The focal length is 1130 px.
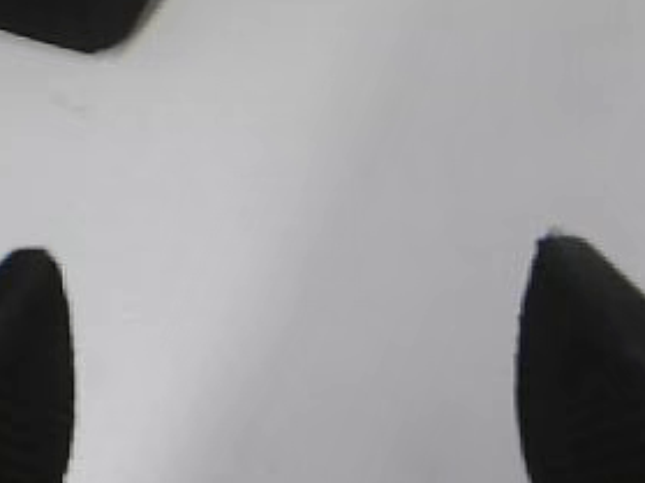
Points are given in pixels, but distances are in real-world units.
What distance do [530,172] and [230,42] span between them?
103 millimetres

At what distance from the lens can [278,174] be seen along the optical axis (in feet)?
1.145

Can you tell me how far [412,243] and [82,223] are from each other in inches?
3.93

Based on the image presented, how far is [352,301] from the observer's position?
1.122 feet

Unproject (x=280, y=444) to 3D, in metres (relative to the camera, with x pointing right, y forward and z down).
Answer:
(-0.012, 0.333, 0.057)

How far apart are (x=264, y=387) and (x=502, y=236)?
8.5cm

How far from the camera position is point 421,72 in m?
0.358

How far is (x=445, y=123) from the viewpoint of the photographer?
355mm

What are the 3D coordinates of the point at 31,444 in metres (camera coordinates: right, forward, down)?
(-0.026, 0.106, 0.018)

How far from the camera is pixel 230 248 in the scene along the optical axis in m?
0.344

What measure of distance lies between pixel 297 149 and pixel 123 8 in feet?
0.224

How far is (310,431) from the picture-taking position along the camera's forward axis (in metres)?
0.334

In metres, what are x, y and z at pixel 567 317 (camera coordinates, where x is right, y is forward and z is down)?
(0.022, 0.105, 0.007)

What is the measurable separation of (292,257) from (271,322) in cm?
2.0

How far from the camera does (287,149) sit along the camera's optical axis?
35.0 centimetres

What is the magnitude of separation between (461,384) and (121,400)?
0.098 metres

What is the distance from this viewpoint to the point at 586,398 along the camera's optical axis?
102 mm

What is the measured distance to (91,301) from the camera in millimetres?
338
